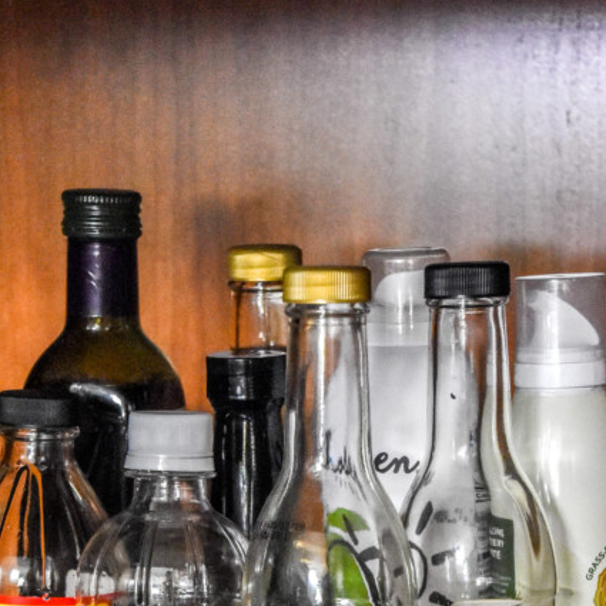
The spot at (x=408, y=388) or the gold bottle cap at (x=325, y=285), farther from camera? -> the spot at (x=408, y=388)
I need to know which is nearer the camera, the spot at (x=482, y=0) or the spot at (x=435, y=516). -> the spot at (x=435, y=516)
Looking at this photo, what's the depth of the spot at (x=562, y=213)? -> 113.1 cm
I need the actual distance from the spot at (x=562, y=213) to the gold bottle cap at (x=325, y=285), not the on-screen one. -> 33.7 cm
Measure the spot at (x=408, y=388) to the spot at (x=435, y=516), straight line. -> 7.8 cm
